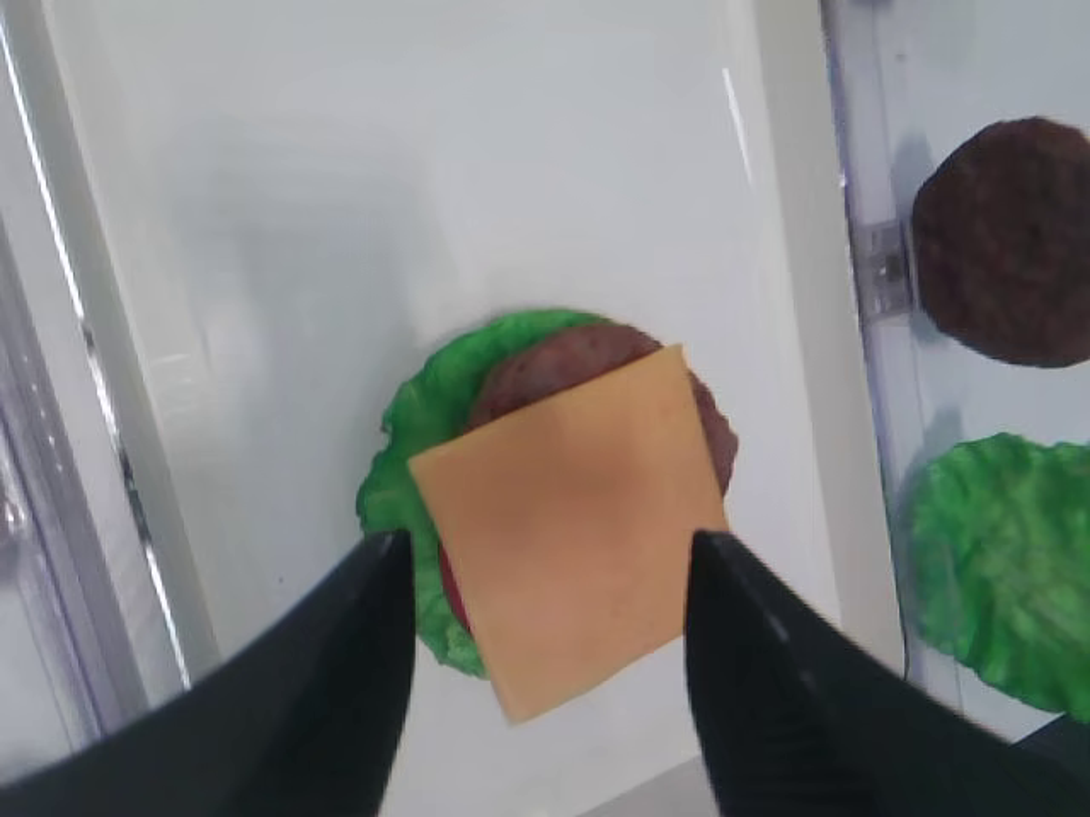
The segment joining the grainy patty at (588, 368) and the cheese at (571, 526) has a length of 4.7 cm.
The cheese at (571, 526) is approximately 7.9 cm in width.
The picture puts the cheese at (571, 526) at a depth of 22.8 cm.
